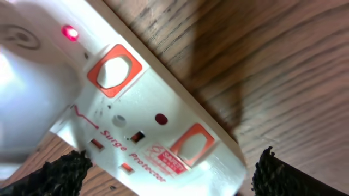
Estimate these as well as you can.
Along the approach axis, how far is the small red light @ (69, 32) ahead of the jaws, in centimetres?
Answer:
about 0.5 centimetres
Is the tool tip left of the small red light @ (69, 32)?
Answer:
no
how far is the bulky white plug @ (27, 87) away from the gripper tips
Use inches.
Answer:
about 2.8 inches
